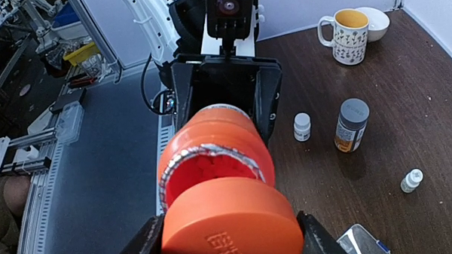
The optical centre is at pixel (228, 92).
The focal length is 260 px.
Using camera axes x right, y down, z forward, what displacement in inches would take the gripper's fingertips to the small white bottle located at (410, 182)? (12.3, 4.0, 9.9)
